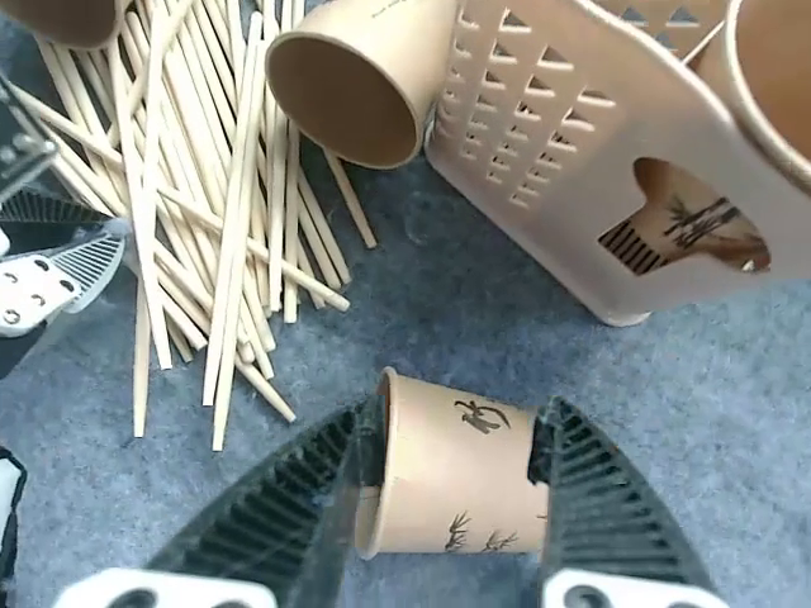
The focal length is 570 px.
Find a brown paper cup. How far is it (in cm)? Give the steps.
Position in the image: (458, 493)
Opposite edges: (446, 551), (473, 395)
Size in pixels = √((473 - 446)² + (551 - 395)²) = 158 px
Real size ≈ 5.7 cm
Distance = focal length · real size / size in pixels = 570 · 5.7 / 158 = 20.6 cm
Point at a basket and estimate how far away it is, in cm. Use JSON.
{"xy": [564, 91], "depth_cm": 16.8}
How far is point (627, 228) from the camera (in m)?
0.215
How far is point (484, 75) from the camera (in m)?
0.194
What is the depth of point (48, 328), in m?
0.187
